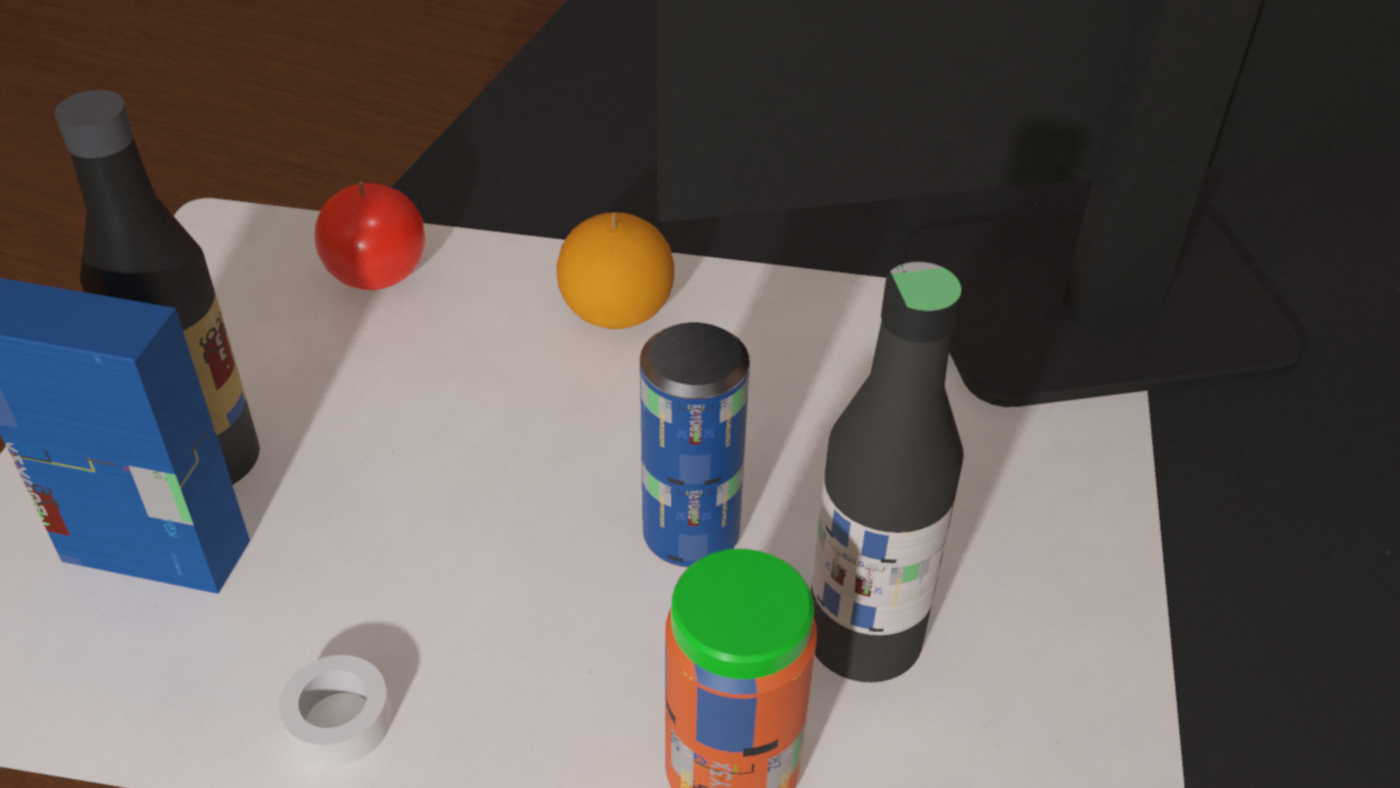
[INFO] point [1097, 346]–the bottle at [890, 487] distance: 32.0 centimeters
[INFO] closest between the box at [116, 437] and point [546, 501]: the box at [116, 437]
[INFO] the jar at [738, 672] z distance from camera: 55.1 centimeters
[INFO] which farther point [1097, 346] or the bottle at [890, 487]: point [1097, 346]
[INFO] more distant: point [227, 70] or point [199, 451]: point [227, 70]
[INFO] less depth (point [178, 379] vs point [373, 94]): point [178, 379]
